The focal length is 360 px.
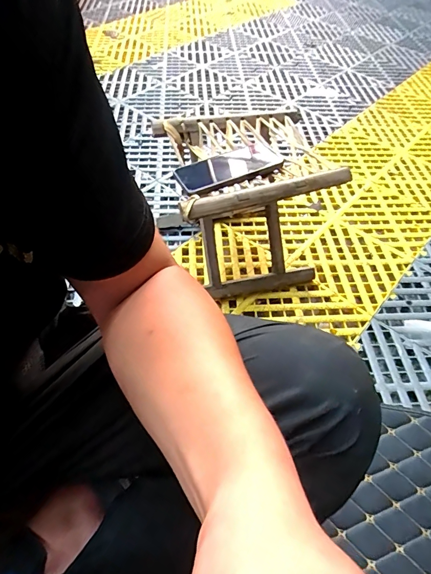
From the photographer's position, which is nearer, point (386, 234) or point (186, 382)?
point (186, 382)

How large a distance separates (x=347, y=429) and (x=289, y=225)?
25.88 inches

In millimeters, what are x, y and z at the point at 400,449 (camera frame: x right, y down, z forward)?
(278, 245, 547)

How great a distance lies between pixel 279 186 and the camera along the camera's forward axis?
54.7 cm

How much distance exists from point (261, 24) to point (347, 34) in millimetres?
435

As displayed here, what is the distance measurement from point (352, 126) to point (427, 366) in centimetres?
87.0

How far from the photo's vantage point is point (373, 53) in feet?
5.438

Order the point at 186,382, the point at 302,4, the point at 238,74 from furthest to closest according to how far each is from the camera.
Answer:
the point at 302,4
the point at 238,74
the point at 186,382

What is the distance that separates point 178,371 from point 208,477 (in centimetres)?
7.3

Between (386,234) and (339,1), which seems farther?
(339,1)

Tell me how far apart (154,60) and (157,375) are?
159.8cm

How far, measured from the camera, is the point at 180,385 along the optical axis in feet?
0.740

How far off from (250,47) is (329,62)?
0.357 meters

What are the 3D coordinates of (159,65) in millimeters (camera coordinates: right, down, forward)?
(-224, -886, 1455)

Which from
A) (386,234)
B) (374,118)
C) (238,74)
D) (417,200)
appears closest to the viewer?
(386,234)

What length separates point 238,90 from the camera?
132.0 cm

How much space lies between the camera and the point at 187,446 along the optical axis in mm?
198

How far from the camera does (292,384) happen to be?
271mm

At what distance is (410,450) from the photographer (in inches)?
21.45

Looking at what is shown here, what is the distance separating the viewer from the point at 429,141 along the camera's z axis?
1.168 metres

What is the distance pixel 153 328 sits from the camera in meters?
0.267

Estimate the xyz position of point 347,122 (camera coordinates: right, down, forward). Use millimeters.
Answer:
(435, -543, 1200)

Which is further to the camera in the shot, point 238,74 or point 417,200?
point 238,74
